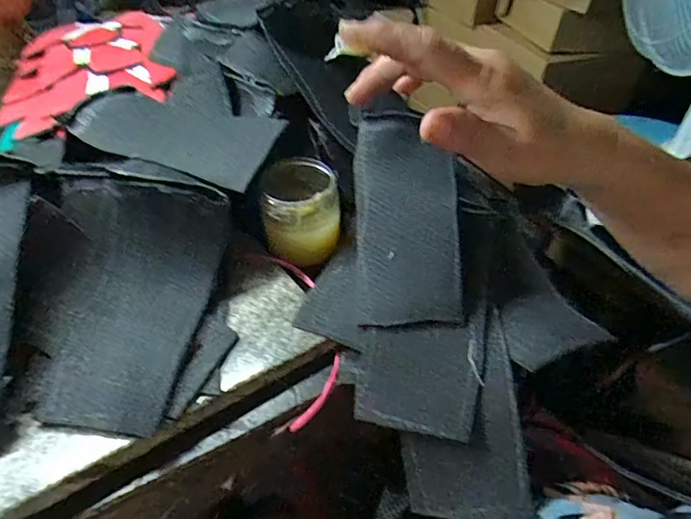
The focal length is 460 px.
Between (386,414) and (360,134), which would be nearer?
(386,414)

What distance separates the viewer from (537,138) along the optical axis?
9.50 inches

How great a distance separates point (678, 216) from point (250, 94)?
1.262 feet

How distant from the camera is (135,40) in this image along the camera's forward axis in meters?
0.827

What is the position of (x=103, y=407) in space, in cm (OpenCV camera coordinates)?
(-16.4, 10.0, 31.2)

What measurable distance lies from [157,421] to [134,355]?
0.053 meters

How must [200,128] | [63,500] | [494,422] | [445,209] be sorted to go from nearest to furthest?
[63,500] → [494,422] → [445,209] → [200,128]

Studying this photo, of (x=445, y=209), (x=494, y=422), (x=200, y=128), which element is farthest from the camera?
(x=200, y=128)

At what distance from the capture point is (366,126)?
1.426ft

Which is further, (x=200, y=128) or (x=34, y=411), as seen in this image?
(x=200, y=128)

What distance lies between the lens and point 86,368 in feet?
1.073

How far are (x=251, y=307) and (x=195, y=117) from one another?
22.1 centimetres

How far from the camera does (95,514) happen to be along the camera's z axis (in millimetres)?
299

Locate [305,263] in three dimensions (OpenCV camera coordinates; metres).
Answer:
(-0.038, 0.004, 0.442)

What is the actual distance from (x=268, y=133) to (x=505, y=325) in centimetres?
27.5

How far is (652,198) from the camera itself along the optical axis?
0.928 ft

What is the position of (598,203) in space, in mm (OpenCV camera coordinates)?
(162, -36, 295)

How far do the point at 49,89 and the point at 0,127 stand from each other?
0.313ft

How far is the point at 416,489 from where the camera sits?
0.349m

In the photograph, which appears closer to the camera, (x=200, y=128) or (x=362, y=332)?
(x=362, y=332)

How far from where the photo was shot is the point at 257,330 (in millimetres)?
377

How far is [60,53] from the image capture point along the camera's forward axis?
80.6 cm

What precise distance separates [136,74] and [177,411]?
64.5 cm
